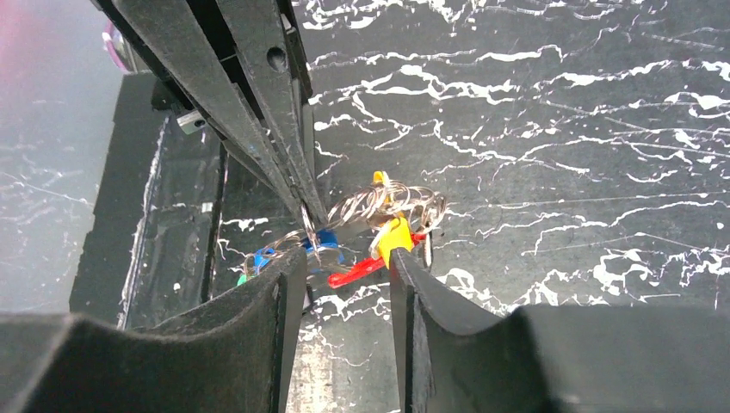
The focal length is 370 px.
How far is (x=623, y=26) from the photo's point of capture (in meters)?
0.375

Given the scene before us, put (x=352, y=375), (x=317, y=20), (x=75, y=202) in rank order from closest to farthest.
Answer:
(x=352, y=375) → (x=75, y=202) → (x=317, y=20)

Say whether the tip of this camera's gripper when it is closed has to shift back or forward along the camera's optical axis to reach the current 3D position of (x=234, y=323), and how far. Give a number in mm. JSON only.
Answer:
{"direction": "back", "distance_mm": 77}

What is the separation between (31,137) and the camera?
39.6cm

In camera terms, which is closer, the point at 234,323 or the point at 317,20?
the point at 234,323

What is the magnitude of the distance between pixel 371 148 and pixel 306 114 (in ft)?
0.458

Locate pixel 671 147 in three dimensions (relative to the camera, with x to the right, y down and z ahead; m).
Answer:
(0.265, -0.054, 0.320)

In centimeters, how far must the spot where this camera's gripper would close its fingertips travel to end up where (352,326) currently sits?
15.8

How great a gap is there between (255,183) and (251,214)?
31mm

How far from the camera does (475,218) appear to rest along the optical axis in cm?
31.3

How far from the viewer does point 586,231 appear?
11.79 inches

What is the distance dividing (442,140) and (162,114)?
289 mm

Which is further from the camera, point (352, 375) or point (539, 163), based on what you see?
point (539, 163)

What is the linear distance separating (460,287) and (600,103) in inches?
8.69

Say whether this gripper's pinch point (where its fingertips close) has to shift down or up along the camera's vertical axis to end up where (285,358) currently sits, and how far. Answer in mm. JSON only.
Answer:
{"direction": "down", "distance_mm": 23}

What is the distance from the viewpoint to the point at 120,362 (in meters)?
0.039

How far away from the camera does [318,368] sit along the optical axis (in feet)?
0.919

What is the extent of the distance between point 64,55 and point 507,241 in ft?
1.757

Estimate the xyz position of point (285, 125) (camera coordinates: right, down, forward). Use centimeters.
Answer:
(-3.5, -3.7, 16.4)

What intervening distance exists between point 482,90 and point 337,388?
11.60 inches

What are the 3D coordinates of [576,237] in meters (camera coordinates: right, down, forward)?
(0.170, 0.022, 0.299)

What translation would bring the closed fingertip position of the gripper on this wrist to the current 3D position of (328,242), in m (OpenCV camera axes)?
(-0.011, -0.002, 0.039)

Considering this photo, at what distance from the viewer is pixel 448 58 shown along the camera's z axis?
0.380m

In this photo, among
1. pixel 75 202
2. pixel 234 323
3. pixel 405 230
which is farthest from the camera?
pixel 75 202

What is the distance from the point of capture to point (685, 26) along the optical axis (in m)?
0.367

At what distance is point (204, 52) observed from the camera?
143mm
